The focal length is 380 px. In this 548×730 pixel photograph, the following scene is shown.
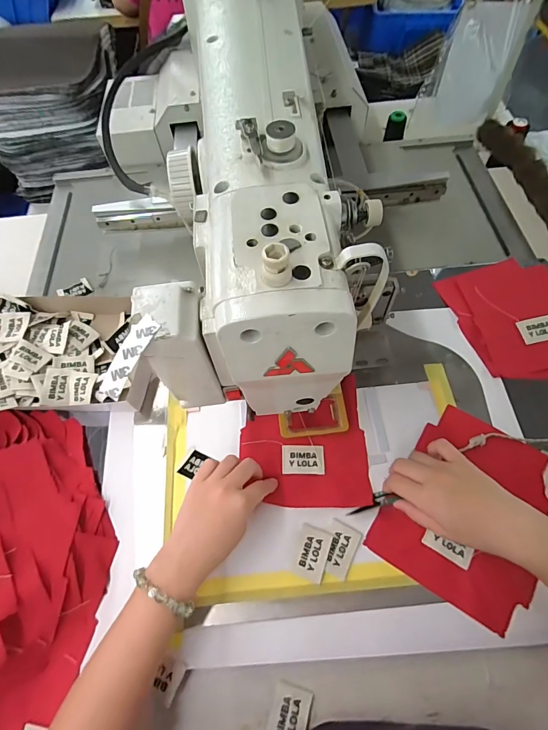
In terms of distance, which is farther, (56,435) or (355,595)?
(56,435)

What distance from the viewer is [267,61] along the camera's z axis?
382mm

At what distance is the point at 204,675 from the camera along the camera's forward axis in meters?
0.37

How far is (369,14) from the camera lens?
5.221ft

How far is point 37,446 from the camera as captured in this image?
447 millimetres

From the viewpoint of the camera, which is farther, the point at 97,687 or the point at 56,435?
the point at 56,435

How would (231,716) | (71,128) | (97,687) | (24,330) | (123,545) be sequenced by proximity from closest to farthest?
(97,687)
(231,716)
(123,545)
(24,330)
(71,128)

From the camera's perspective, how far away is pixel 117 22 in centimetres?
135.3

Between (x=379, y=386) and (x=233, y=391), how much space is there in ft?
0.76

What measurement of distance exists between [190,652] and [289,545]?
13.6 centimetres

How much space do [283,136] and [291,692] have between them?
0.50 meters

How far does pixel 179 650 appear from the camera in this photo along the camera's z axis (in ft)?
1.21

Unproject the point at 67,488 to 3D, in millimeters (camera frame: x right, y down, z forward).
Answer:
(-234, 140, 428)

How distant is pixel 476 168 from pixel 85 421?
788 millimetres

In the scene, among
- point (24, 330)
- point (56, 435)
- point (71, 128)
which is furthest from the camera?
point (71, 128)

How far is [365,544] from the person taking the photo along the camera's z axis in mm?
405

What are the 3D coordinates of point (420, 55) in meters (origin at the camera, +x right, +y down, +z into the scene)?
(0.536, -1.135, 1.383)

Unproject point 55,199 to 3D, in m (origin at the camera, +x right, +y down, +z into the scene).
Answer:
(-0.415, -0.315, 0.717)

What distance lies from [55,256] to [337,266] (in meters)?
0.59

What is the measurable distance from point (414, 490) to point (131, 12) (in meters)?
1.69

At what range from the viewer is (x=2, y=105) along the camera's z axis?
0.74 metres

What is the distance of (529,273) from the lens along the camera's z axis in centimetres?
55.5
